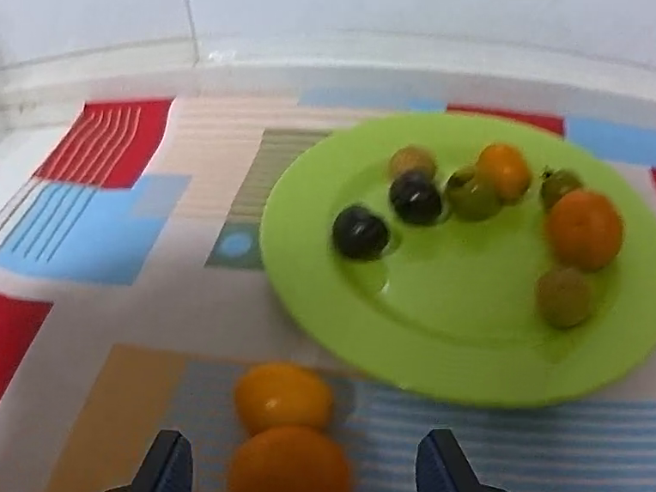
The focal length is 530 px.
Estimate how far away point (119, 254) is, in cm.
29.1
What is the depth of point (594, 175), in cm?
28.0
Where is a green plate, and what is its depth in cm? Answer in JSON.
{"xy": [441, 318], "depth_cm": 23.6}
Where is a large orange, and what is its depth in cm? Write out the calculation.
Pixel: (270, 392)
Opposite edges: (233, 400), (331, 393)
Size in pixels = √((331 − 233)² + (400 − 393)²) = 98 px
Actual size ≈ 3.7 cm
Depth = focal length × actual size / size in pixels = 530 × 3.7 / 98 = 20.0 cm
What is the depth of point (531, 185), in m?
0.291
